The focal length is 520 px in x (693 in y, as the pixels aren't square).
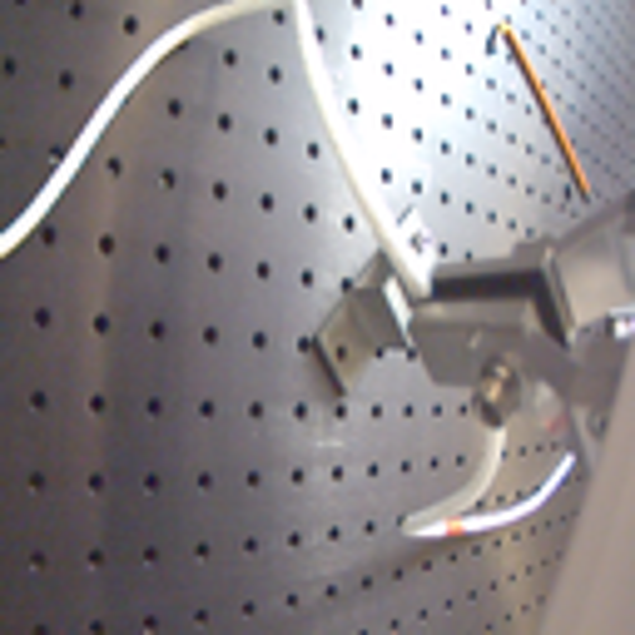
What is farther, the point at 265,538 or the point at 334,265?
the point at 334,265

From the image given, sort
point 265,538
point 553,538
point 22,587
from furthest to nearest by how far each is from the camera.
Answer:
point 553,538, point 265,538, point 22,587

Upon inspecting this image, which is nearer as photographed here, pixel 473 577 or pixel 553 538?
pixel 473 577

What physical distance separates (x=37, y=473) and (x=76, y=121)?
0.364 feet

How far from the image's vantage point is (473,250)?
1.082ft

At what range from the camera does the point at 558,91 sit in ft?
1.33

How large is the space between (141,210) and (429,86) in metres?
0.19

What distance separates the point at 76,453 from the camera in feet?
0.63

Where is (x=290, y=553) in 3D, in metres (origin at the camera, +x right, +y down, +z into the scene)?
(-0.016, 0.087, 0.250)

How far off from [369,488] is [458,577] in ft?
0.33

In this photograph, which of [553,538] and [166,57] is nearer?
[166,57]

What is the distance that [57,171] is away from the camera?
0.19 meters

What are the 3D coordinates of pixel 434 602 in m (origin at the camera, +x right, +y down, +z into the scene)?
(0.072, 0.136, 0.312)

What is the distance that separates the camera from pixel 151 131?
0.21 m

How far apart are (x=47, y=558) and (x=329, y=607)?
14.7cm

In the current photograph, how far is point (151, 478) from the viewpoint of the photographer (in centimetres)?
22.0

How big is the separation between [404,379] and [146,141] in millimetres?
170

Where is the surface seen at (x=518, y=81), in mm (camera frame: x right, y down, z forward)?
(151, -139, 367)

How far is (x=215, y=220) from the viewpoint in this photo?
22.7 cm

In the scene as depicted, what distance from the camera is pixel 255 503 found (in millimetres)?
239

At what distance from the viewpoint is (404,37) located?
11.66 inches

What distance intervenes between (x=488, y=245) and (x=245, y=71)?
0.618ft

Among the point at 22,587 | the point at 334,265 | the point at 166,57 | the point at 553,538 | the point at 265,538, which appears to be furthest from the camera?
the point at 553,538
